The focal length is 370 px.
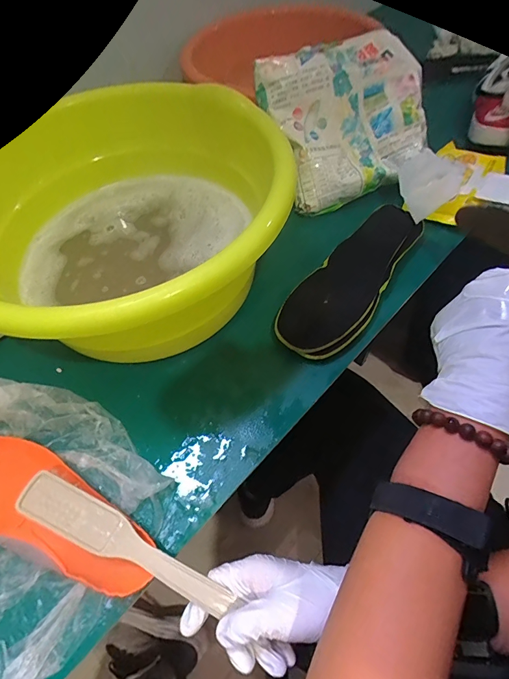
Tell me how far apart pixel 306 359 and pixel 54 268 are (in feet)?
1.126

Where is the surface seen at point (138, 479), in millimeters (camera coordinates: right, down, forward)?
(-117, 141, 372)

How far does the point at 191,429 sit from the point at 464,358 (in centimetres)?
27.7

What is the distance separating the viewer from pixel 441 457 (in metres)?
0.242

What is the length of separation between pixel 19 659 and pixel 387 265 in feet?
1.821

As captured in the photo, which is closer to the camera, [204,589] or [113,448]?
[204,589]

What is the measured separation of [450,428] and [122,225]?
467 millimetres

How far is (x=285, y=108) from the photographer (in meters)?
0.526

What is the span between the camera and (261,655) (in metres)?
0.300

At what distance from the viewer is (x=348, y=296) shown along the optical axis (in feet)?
1.622

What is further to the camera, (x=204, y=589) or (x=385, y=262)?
(x=385, y=262)

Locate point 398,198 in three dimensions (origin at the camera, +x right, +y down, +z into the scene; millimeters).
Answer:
(204, -199, 521)

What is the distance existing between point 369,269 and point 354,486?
36.8cm

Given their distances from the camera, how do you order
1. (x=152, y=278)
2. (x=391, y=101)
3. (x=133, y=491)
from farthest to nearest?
(x=391, y=101) → (x=152, y=278) → (x=133, y=491)

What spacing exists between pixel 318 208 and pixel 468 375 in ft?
1.237

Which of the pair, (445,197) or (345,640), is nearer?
(345,640)

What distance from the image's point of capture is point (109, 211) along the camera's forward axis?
0.527 meters

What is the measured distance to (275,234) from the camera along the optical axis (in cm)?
34.7

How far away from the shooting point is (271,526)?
1075mm

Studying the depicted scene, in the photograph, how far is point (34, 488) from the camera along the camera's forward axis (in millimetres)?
331

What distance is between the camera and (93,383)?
17.60 inches

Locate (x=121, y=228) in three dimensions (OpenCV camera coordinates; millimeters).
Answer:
(-185, -154, 511)

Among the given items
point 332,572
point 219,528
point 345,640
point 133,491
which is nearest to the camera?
point 345,640
